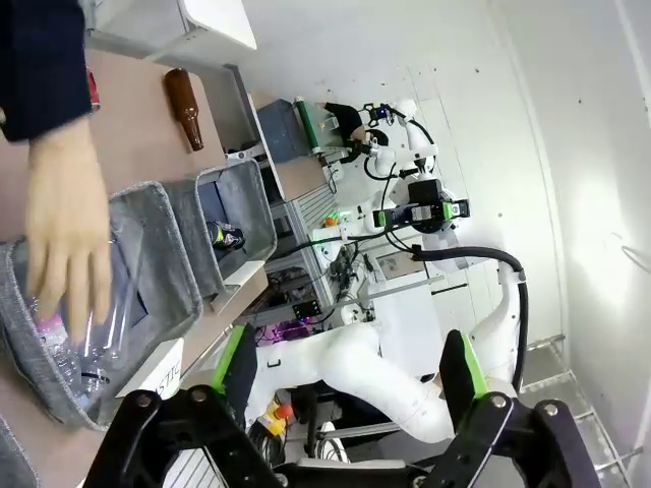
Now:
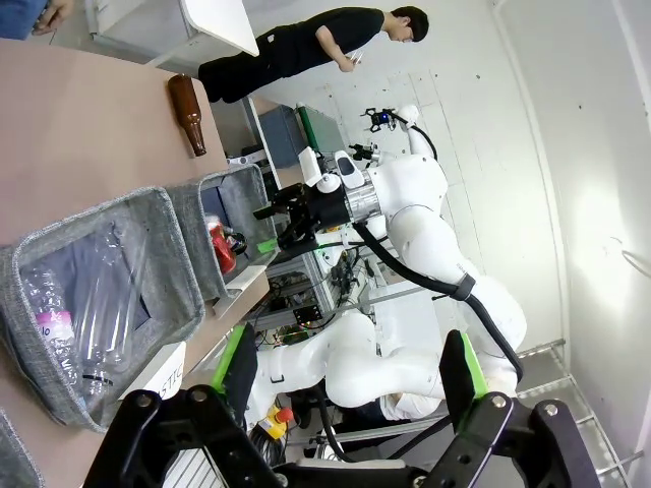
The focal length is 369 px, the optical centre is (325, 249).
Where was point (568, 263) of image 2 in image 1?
[567, 259]
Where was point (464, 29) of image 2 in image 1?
[463, 24]
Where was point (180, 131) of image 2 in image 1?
[177, 126]
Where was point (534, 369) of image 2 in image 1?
[533, 363]
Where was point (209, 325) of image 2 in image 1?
[207, 321]
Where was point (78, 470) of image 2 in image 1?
[77, 470]
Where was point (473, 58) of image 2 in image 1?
[472, 53]
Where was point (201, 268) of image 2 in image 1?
[199, 264]
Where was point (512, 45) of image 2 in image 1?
[511, 40]
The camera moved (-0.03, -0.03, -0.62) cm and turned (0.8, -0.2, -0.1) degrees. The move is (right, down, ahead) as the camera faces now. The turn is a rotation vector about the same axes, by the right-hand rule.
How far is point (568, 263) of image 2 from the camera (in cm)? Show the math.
Match in image 1: (567, 259)
Lens distortion: too large to triangulate
Estimated depth ≈ 288.2 cm
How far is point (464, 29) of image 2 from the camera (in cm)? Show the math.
Match in image 1: (463, 24)
Lens distortion: too large to triangulate
Estimated depth ≈ 267.7 cm
